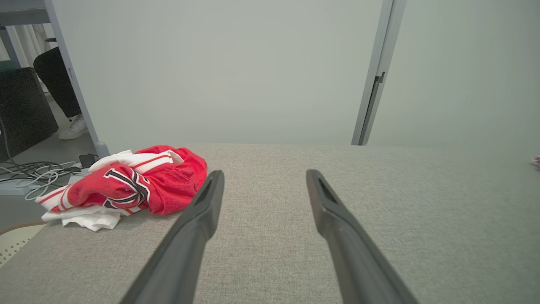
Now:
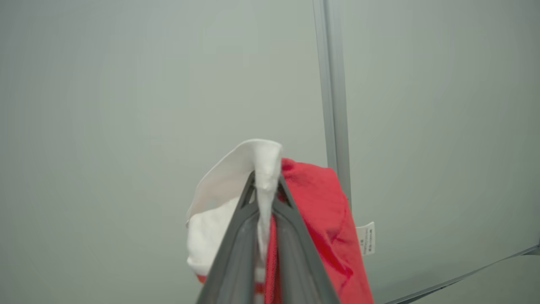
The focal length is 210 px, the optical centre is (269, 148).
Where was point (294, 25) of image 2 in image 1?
out of view
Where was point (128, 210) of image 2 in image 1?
[214, 35]
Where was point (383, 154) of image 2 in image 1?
[430, 32]
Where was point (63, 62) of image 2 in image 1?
out of view
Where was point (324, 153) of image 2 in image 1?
[374, 17]
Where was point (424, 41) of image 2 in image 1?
out of view
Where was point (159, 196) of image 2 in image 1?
[236, 29]
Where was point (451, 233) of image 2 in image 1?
[472, 130]
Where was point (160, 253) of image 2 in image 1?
[231, 76]
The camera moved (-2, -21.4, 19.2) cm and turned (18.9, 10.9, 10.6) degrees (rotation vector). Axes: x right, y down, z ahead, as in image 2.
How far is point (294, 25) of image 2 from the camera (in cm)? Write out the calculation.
Same point in image 1: out of view, so can't triangulate
Estimated depth ≈ 47.9 cm
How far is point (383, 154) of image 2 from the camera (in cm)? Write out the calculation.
Same point in image 1: (430, 32)
Lens distortion: too large to triangulate
Estimated depth ≈ 59.6 cm
